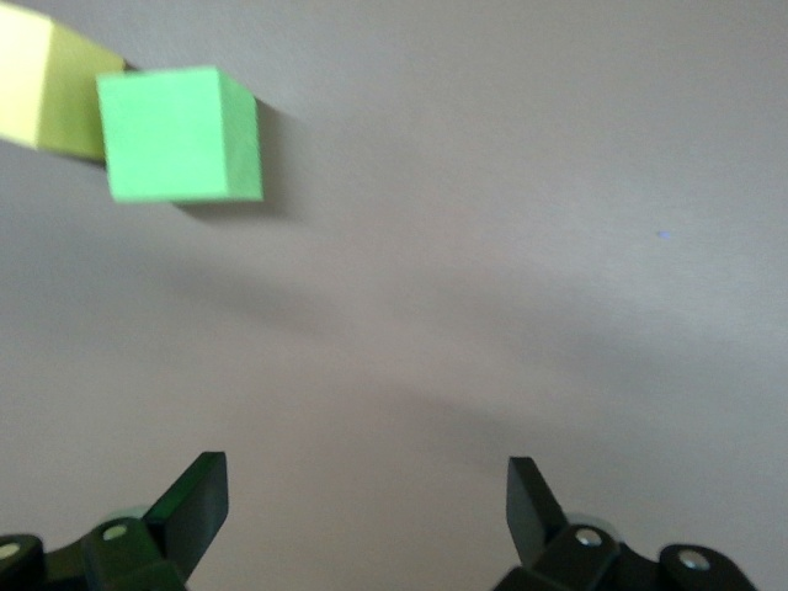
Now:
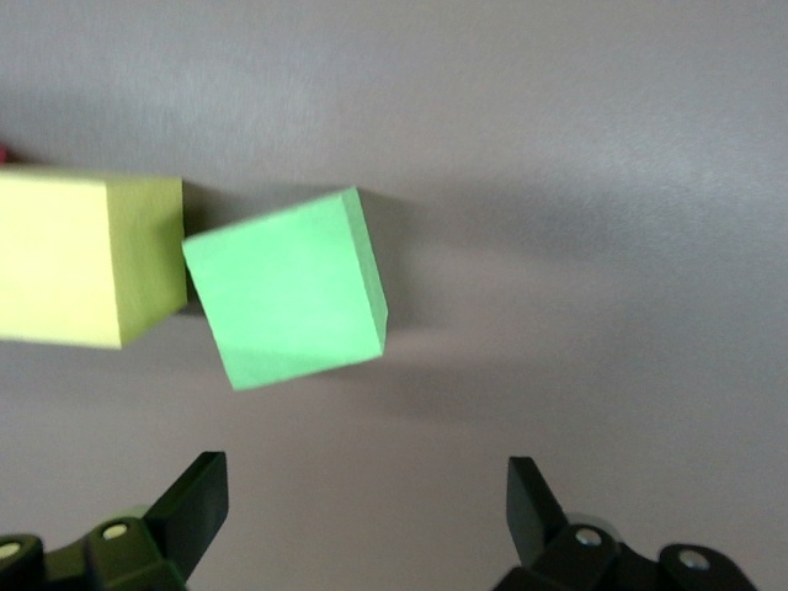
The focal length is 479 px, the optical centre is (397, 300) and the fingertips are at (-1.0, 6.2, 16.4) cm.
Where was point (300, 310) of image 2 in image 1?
[173, 145]
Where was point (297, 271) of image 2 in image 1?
[175, 115]
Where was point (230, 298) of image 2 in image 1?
[124, 126]
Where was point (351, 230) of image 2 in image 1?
[220, 94]
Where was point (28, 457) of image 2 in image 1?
out of view
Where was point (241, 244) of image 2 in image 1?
[139, 87]
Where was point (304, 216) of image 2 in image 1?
[188, 75]
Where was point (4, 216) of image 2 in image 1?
out of view
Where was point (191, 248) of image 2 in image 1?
[102, 81]
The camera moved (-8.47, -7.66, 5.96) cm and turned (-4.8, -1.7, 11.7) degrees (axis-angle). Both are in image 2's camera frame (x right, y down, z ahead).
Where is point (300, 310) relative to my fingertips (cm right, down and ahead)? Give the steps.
In image 1: (173, 145)
Lens distortion: small
Without the rotation = (173, 145) rotated by (4.8, 1.7, -11.7) degrees = (153, 151)
Parallax in y = 151 - 310 = -159 px
Pixels from centre = 151 - 300 = -149 px
Depth = (focal length · move down - pixels from centre · move ahead) / parallax = (479 · (-7.66) - (-149) · 5.96) / (-159) = (-3669.14 - (-888.04)) / (-159) = -2781.1 / (-159) = 17.5 cm
Right of the camera = (x - centre x) · depth / focal length = (300 - 397) · 17.5 / 479 = -3.5 cm
Down from the camera = (y - centre y) · depth / focal length = (310 - 300) · 17.5 / 479 = 0.4 cm
Offset = (right, down, depth) - fingertips = (-3.5, 0.4, 17.5) - (-1.0, 6.2, 16.4) = (-2.5, -5.8, 1.1) cm
Is that point where the fingertips would close? no
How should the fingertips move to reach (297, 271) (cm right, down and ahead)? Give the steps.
In image 1: (175, 115)
Lens distortion: small
Without the rotation = (175, 115) rotated by (4.8, 1.7, -11.7) degrees = (148, 120)
Parallax in y = 120 - 271 = -151 px
Pixels from centre = 120 - 300 = -180 px
Depth = (focal length · move down - pixels from centre · move ahead) / parallax = (479 · (-7.66) - (-180) · 5.96) / (-151) = (-3669.14 - (-1072.8)) / (-151) = -2596.34 / (-151) = 17.2 cm
Right of the camera = (x - centre x) · depth / focal length = (297 - 397) · 17.2 / 479 = -3.6 cm
Down from the camera = (y - centre y) · depth / focal length = (271 - 300) · 17.2 / 479 = -1.0 cm
Offset = (right, down, depth) - fingertips = (-3.6, -1.0, 17.2) - (-1.0, 6.2, 16.4) = (-2.6, -7.2, 0.8) cm
Is that point where the fingertips would close? no
